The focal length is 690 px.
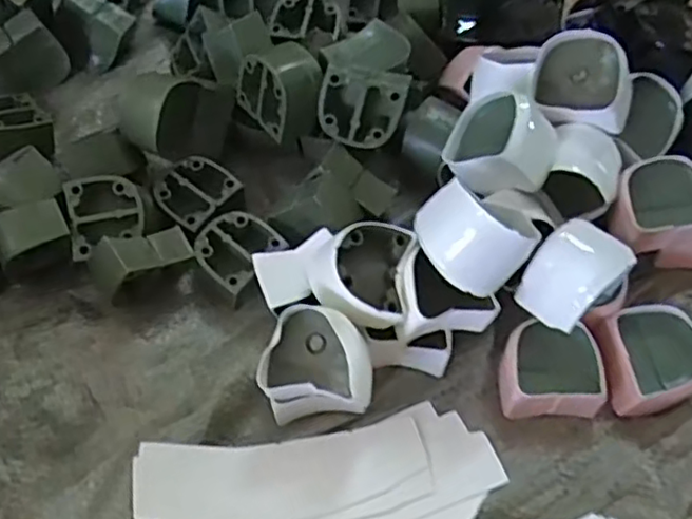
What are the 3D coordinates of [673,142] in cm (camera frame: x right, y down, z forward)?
(17.8, -6.3, 38.0)

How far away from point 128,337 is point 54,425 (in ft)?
0.18

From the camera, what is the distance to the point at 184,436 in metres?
0.32

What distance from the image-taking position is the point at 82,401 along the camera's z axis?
0.35 metres

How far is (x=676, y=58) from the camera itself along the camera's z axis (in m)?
0.38

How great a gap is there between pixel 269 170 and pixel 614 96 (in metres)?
0.20

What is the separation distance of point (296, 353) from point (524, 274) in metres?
0.12

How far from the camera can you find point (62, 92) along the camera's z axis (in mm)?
469

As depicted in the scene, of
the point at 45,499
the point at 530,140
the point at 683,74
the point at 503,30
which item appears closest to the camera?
the point at 45,499

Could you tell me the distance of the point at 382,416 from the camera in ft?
1.15

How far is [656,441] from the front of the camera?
1.105 feet

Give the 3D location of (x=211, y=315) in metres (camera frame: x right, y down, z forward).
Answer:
(-0.074, 0.031, 0.378)

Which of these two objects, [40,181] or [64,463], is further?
[40,181]

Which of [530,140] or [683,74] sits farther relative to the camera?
[683,74]

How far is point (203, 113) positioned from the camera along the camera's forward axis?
1.363 ft

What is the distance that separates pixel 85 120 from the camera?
44.7cm

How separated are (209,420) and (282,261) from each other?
0.09 m

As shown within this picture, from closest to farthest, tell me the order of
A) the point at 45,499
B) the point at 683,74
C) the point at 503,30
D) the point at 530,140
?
the point at 45,499 → the point at 530,140 → the point at 683,74 → the point at 503,30

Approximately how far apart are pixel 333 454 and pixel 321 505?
0.081ft

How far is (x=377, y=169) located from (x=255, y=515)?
219 mm

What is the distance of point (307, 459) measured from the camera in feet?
1.08

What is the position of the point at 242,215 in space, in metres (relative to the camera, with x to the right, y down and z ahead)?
(-0.059, -0.025, 0.387)

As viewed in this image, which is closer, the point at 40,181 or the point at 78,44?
the point at 40,181
